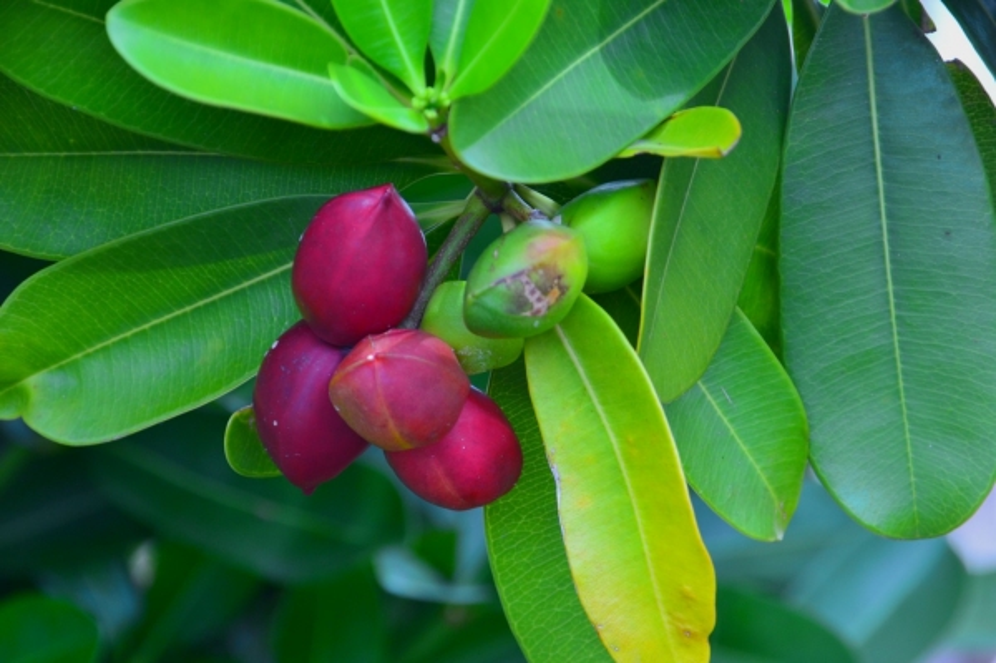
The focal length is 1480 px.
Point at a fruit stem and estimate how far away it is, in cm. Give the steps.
Position in the image: (449, 255)
Opposite edges: (405, 328), (483, 195)
Size in pixels = √((483 - 405)² + (328 - 195)²) = 154 px
Physical size ≈ 3.5 cm
Distance from the camera = focal length · physical size / size in pixels = 1480 · 3.5 / 154 = 33.6 cm
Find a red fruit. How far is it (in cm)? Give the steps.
Position in the image: (302, 409)
Opposite edges: (288, 329), (314, 487)
Size in pixels = √((314 - 288)² + (487 - 329)²) = 160 px
Physical size ≈ 3.5 cm
Distance from the camera = focal length · physical size / size in pixels = 1480 · 3.5 / 160 = 32.4 cm
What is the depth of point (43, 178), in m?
0.362
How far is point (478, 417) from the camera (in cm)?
32.6
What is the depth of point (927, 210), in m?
0.358
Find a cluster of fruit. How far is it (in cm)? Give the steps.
Position in the image: (429, 361)
Opposite edges: (266, 444), (651, 191)
Size in pixels = √((651 - 266)² + (444 - 191)²) = 461 px
Physical size ≈ 9.9 cm
Distance from the camera = focal length · physical size / size in pixels = 1480 · 9.9 / 461 = 31.8 cm
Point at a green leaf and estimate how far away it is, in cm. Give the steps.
Position in the image: (712, 213)
Opposite edges: (659, 396), (779, 10)
Size in pixels = √((779 - 659)² + (396 - 10)²) = 404 px
Physical size ≈ 9.3 cm
Distance from the camera = focal length · physical size / size in pixels = 1480 · 9.3 / 404 = 34.1 cm
